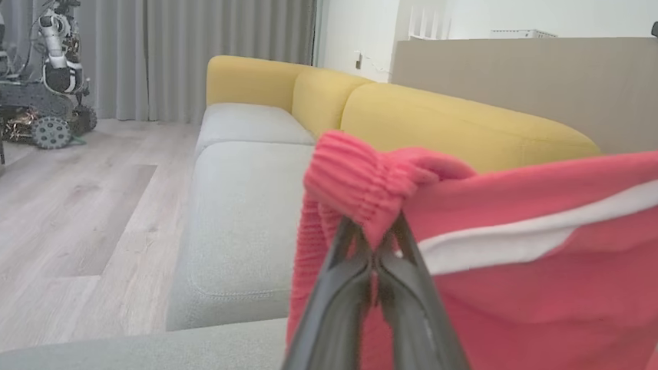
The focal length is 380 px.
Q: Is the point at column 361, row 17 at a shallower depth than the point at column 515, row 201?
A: Nope
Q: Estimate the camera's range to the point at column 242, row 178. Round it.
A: Roughly 1.18 meters from the viewpoint.
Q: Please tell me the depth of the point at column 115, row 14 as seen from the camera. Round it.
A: Somewhere near 3.11 meters.
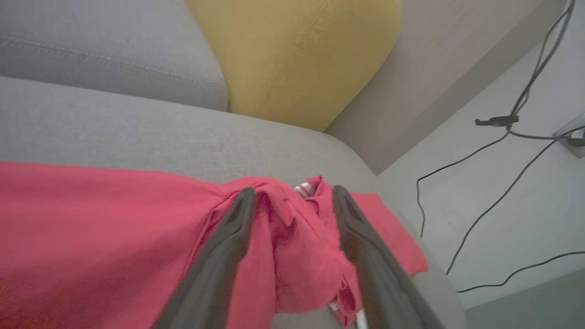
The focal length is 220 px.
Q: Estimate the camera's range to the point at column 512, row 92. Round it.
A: Roughly 0.57 meters from the viewpoint.
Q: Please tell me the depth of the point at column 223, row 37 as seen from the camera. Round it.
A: Somewhere near 0.54 meters.
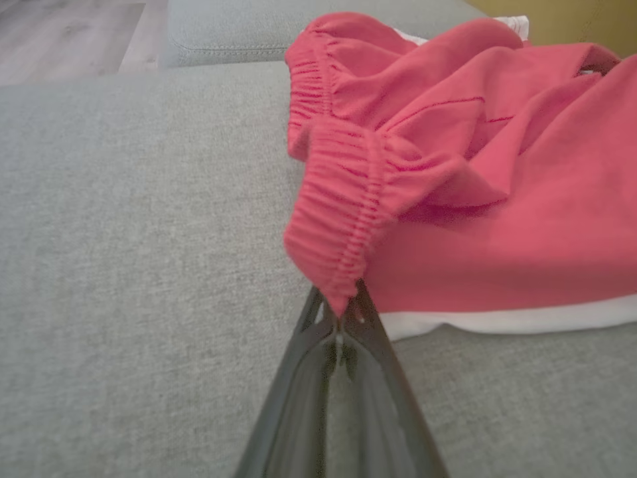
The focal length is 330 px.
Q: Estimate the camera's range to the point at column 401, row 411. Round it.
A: Roughly 0.06 meters from the viewpoint.
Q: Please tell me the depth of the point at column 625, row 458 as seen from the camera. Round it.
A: Somewhere near 0.08 meters.
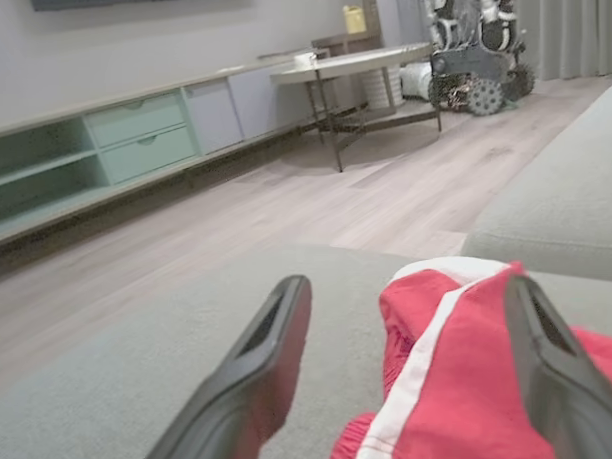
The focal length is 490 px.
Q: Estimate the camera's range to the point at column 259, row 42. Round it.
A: Roughly 2.96 meters from the viewpoint.
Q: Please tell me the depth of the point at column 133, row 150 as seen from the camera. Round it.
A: Somewhere near 2.19 meters.
